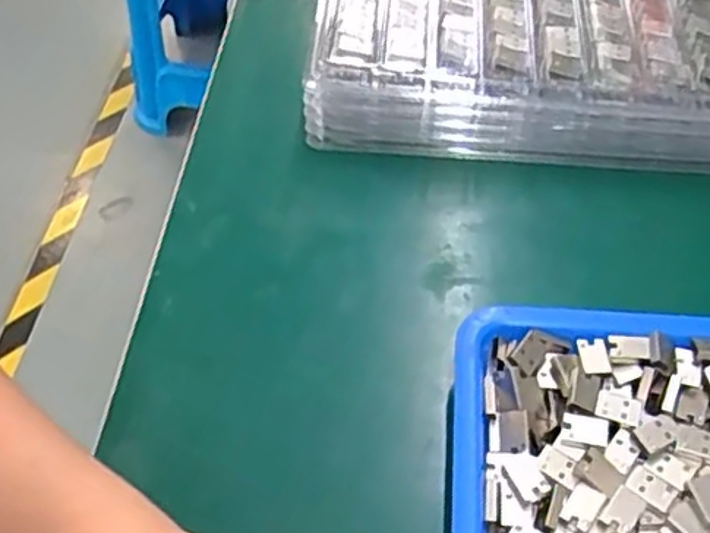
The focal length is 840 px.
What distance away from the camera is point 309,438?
353mm

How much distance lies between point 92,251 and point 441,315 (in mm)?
1185

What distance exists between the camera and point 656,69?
17.54 inches

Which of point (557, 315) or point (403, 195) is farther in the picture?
point (403, 195)

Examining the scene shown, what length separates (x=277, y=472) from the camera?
0.34m

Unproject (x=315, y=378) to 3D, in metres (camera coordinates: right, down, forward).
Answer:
(-0.017, 0.049, 0.371)

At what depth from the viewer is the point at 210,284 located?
1.338 feet

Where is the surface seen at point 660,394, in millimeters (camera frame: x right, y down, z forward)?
(125, 52, 335)

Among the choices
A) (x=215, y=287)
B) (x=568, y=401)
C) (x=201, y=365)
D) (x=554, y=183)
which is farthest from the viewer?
(x=554, y=183)

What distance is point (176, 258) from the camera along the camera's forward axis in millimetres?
418

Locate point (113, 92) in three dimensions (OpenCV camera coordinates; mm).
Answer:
(-472, -342, 1715)

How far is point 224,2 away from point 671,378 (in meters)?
1.58

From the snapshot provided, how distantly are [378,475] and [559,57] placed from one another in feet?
0.82

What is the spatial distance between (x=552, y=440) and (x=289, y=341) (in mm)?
125

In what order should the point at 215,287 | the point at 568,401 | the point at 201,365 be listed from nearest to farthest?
the point at 568,401, the point at 201,365, the point at 215,287

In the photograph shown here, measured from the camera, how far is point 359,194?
0.46m

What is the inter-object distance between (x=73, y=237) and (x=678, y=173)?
1206 mm

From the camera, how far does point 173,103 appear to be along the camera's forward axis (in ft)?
5.26

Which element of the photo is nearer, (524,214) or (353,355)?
(353,355)

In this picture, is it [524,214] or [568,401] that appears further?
[524,214]

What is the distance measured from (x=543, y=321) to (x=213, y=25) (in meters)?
1.60

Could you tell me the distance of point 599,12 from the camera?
478 millimetres

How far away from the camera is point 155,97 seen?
5.307ft
